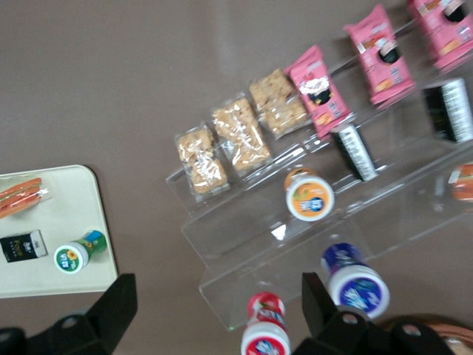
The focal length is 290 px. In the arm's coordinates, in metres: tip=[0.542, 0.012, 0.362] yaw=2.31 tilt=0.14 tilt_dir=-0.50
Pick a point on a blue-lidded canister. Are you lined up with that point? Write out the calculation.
Blue-lidded canister: at (357, 286)
Spot straight below the gripper: (261, 172)
Error right in the image ≈ 0.112 m
Error up in the image ≈ -0.088 m
Image right, in the arm's axes = (cos(yaw), sin(yaw)) = (cos(2.31), sin(2.31)) = (-0.674, 0.739)
Image up, in the arm's axes = (-sin(yaw), cos(yaw)) = (-0.739, -0.674)
Move = error right × image right + error up × image up = 0.112 × (-0.674, 0.739) + (-0.088) × (-0.739, -0.674) = (-0.010, 0.142) m
Goal = tip + move = (0.542, 0.012) + (-0.010, 0.142) = (0.532, 0.154) m
Length of the move = √((-0.010)² + 0.142²) = 0.142 m
Lined up (within 0.02 m)? 0.142 ≥ 0.02, so no
